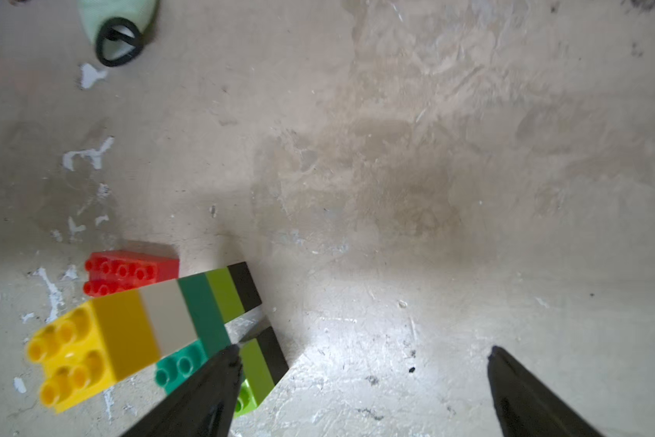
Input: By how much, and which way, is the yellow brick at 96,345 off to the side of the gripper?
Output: left: 10 cm
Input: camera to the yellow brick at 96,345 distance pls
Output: around 10 cm
